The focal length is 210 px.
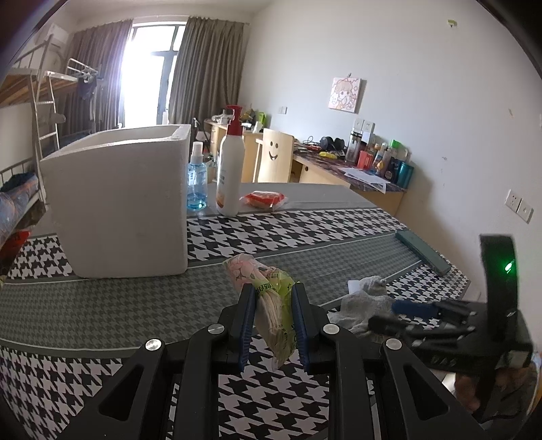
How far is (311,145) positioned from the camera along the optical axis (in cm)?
143.9

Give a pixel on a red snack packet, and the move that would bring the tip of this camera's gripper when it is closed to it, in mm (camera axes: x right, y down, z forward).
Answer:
(263, 199), offset (-19, -108, 287)

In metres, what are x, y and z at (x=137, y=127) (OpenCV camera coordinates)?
(-0.210, -0.168, 0.242)

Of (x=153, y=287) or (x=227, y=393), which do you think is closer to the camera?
(x=227, y=393)

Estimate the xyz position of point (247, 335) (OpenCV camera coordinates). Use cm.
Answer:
(-1.1, 4.3, 8.2)

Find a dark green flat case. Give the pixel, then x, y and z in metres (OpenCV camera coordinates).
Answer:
(422,249), at (0.345, 0.032, 0.388)

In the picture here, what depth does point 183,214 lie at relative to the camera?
0.200m

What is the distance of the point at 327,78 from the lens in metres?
1.386

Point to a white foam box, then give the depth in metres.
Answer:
(119, 199), 0.158 metres

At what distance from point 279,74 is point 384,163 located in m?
1.830

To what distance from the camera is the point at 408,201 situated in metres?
1.059

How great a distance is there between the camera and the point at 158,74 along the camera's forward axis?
230.4 cm

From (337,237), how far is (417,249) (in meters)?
0.203

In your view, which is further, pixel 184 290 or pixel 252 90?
pixel 252 90

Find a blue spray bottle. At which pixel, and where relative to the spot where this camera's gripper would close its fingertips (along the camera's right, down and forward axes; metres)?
(196, 180), offset (-0.136, -0.136, 0.220)

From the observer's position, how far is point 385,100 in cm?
101.6

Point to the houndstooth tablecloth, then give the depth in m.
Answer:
(101, 304), 0.167 m

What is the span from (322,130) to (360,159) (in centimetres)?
63.3

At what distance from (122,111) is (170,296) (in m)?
3.782

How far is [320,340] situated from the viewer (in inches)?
3.02

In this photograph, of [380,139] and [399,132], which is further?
[380,139]

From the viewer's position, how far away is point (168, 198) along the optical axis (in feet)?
0.588

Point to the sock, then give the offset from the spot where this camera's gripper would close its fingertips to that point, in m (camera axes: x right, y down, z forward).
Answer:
(366, 304), offset (0.108, 0.044, 0.083)
